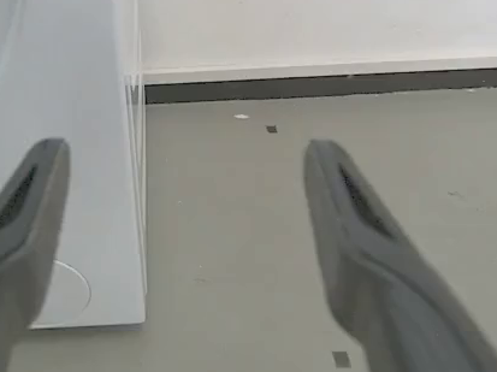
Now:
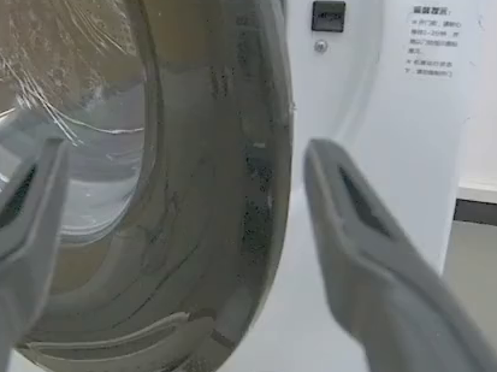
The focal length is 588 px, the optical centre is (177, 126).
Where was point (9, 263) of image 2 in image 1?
on the gripper
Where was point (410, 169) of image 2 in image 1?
[79, 42]
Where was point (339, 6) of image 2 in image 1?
out of view
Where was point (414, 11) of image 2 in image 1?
out of view
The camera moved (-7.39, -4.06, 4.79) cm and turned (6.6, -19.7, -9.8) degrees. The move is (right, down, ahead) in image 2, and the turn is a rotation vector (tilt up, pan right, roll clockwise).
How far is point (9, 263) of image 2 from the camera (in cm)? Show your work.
Same point in image 1: it moves with the camera, so can't triangulate
Depth ≈ 8.5 cm
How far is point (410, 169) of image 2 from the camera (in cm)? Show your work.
Same point in image 1: (79, 42)
Lens distortion: small
Corrected for the turn = (79, 42) rotated by (-6.6, 19.7, 9.8) degrees = (292, 112)
Shift in x = 292 − 410 = -118 px
Pixels from centre = 292 − 177 = 115 px
Depth = (focal length × move right − pixels from centre × move ahead) / shift = (588 × (-7.39) − 115 × 4.79) / (-118) = (-4345.32 − 550.85) / (-118) = -4896.17 / (-118) = 41.5 cm
